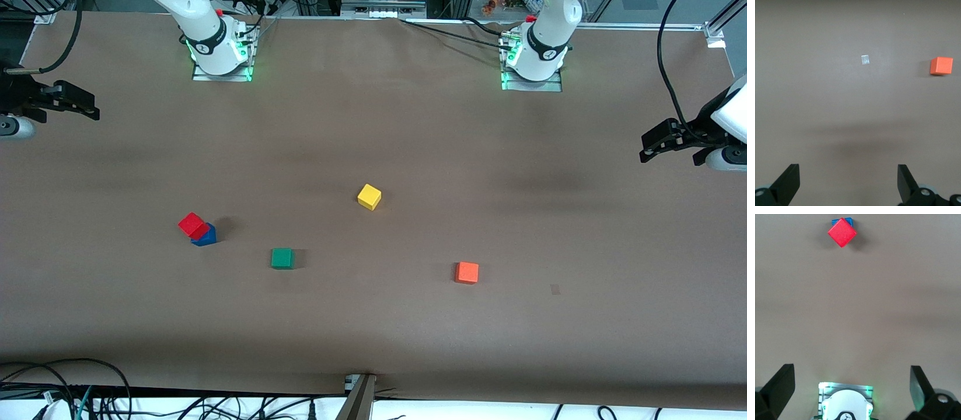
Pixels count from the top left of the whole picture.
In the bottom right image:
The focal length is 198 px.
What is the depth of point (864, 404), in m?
0.695
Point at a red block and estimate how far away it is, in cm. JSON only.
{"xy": [841, 233], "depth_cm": 45.5}
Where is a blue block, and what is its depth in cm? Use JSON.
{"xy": [848, 220], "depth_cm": 48.7}
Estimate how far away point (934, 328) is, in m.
0.635
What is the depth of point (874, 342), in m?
0.651
